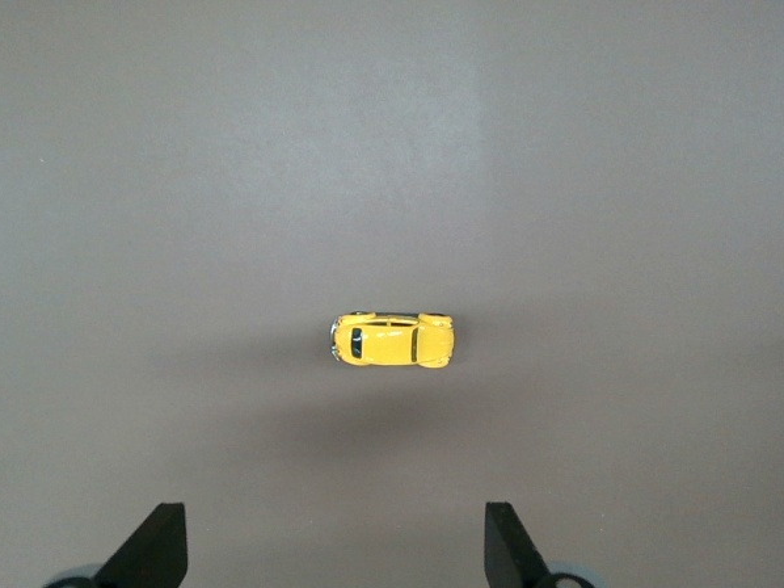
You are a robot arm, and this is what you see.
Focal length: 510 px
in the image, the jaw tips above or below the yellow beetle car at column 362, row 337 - below
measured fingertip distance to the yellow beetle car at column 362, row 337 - 27.5 centimeters
